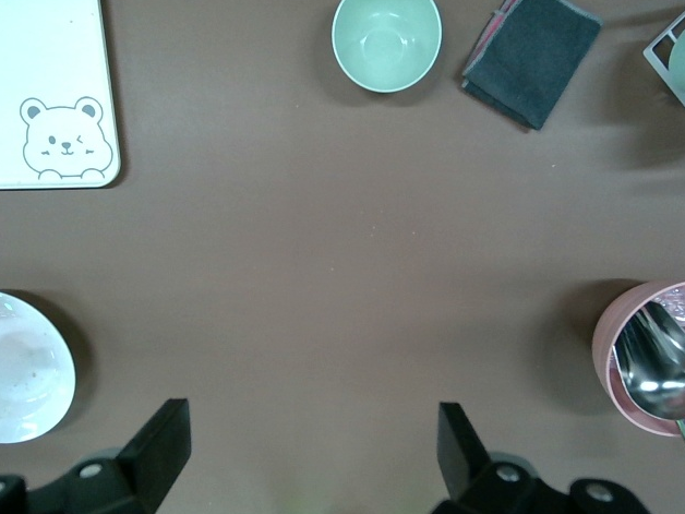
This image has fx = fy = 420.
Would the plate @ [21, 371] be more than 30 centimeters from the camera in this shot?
yes

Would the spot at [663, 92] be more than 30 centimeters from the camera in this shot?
yes

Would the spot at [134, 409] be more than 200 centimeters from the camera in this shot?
no

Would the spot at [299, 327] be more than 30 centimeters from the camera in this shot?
yes

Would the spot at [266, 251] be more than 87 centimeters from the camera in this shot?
no

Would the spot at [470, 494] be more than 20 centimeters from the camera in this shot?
no

